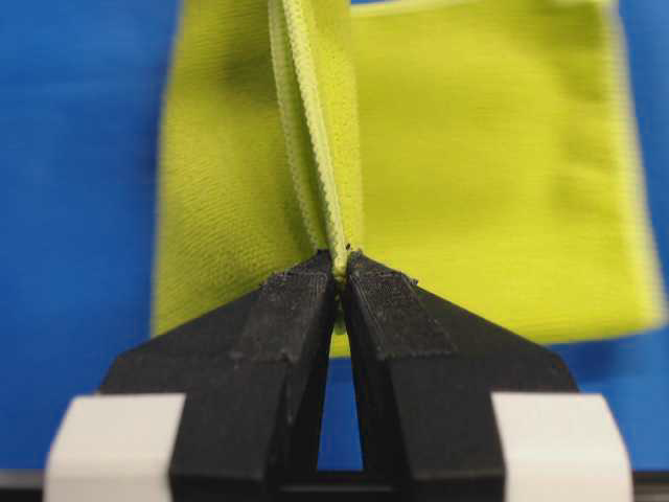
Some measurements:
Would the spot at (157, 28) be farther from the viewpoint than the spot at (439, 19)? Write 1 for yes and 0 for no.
1
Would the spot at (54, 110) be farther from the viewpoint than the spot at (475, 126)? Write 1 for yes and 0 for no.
1
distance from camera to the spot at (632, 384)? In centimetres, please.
22 cm
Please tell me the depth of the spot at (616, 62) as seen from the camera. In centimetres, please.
24 cm
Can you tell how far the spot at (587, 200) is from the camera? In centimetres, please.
22 cm
